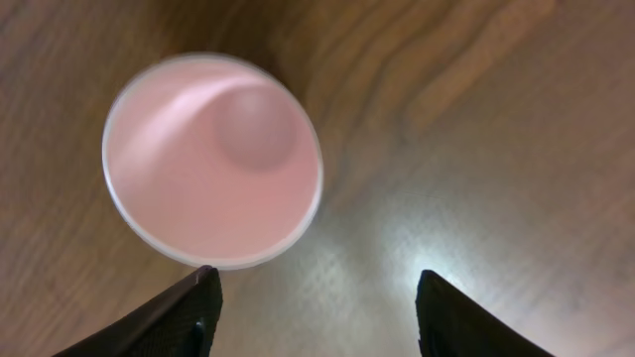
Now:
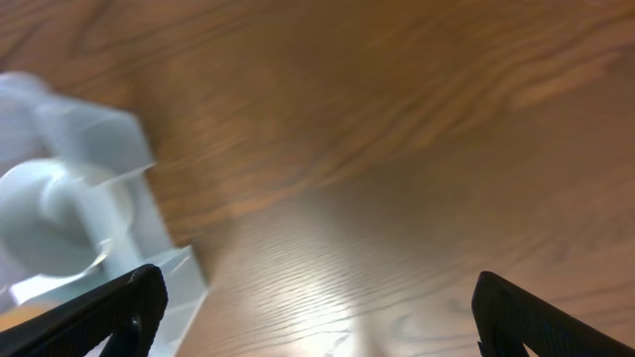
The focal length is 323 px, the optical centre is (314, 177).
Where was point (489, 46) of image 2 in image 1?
[330, 44]
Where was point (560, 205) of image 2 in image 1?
[550, 240]
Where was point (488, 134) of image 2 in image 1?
[393, 184]
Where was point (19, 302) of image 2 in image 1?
out of view
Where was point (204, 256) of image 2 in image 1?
out of view
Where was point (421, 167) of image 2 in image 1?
[313, 266]
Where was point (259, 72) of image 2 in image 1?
[16, 231]
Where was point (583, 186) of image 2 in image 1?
[580, 201]
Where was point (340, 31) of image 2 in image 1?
[84, 125]
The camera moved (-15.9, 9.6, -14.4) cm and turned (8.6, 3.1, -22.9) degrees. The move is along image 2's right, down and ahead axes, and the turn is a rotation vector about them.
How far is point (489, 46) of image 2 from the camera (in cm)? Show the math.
Match in image 1: (330, 44)
Lens distortion: small
With the camera's turn undone = (330, 44) rotated by (-8.6, -3.1, 22.9) degrees = (351, 109)
Disparity in x = 351 − 489 = -138 px
Pixels from centre = 351 − 314 = 37 px
Depth = (focal length × move right − pixels from centre × move ahead) ÷ disparity = (323 × (-15.9) − 37 × (-14.4)) ÷ (-138) = (-5135.7 − (-532.8)) ÷ (-138) = -4602.9 ÷ (-138) = 33.4 cm
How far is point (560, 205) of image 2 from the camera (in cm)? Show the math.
Match in image 1: (550, 240)
Lens distortion: small
With the camera's turn undone = (550, 240) rotated by (-8.6, -3.1, 22.9) degrees = (485, 376)
Disparity in y = 376 − 205 = 171 px
Pixels from centre = 376 − 177 = 199 px
Depth = (focal length × move down − pixels from centre × move ahead) ÷ disparity = (323 × 9.6 − 199 × (-14.4)) ÷ 171 = (3100.8 − (-2865.6)) ÷ 171 = 5966.4 ÷ 171 = 34.9 cm
